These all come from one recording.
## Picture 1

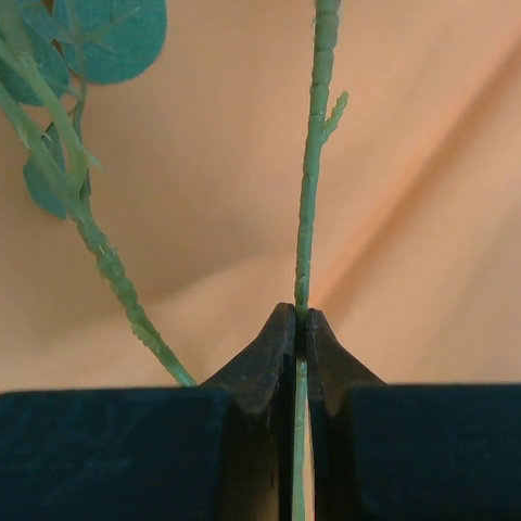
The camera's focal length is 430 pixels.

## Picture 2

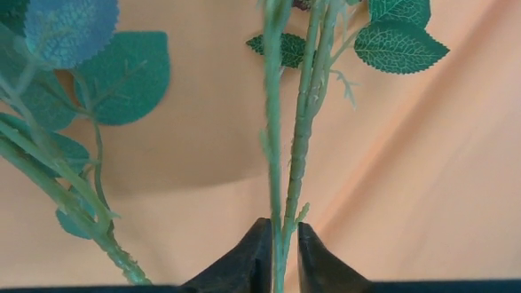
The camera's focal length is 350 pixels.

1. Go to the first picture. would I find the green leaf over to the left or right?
Left.
